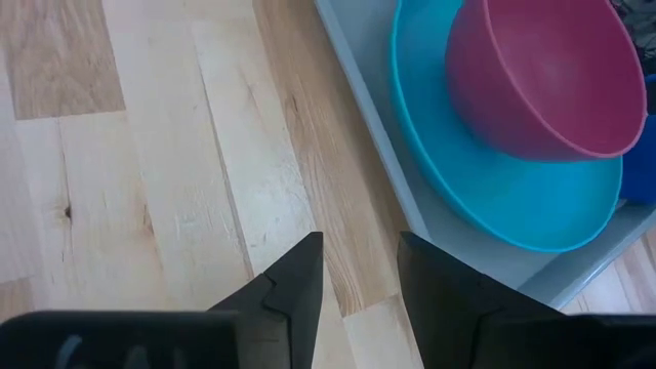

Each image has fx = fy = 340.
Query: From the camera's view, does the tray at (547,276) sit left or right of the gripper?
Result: right
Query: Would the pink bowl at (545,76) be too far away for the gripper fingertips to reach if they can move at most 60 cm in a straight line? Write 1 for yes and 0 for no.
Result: 0
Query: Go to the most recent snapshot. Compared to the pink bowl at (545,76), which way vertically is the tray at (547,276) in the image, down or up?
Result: down
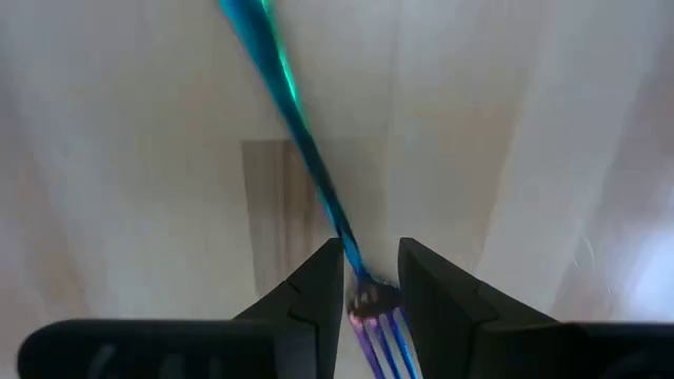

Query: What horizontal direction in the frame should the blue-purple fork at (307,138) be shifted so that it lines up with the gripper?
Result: right
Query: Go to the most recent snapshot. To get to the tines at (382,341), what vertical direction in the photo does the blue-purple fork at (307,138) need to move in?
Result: down
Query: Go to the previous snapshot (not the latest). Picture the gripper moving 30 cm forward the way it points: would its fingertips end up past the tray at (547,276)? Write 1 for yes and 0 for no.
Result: 1
